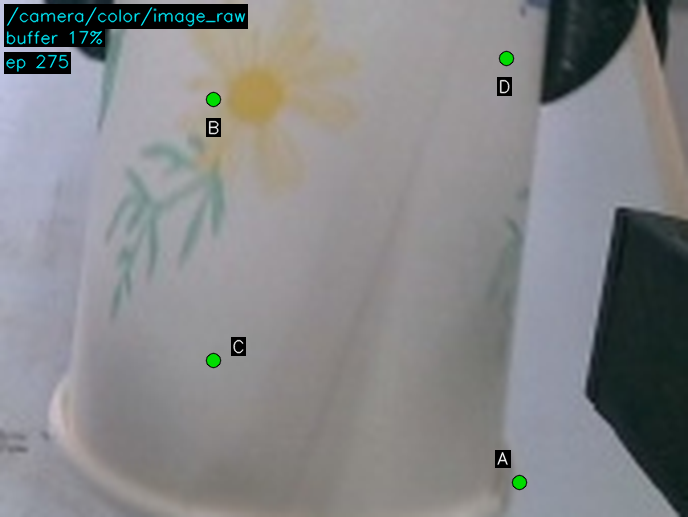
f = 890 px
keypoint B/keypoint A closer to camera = keypoint B
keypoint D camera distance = 0.11 m
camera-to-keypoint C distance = 0.10 m
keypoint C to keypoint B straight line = 0.03 m
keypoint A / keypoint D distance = 0.12 m
